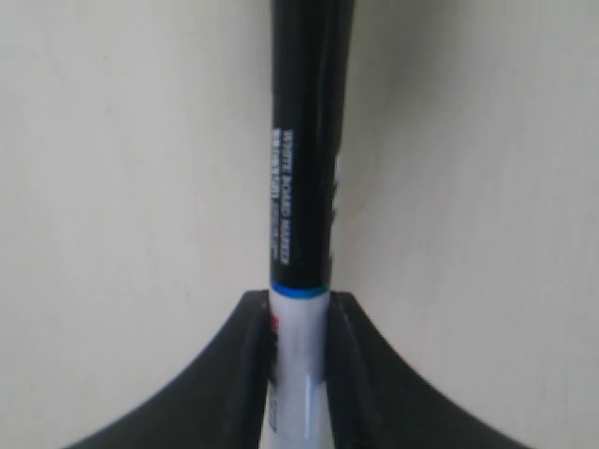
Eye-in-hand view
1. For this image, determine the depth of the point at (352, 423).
7.7 centimetres
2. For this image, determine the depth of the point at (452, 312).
13.6 centimetres
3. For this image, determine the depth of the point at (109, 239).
17.0 centimetres
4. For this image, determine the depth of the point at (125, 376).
19.4 centimetres
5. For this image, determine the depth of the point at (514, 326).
13.1 centimetres
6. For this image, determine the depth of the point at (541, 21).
10.5 centimetres
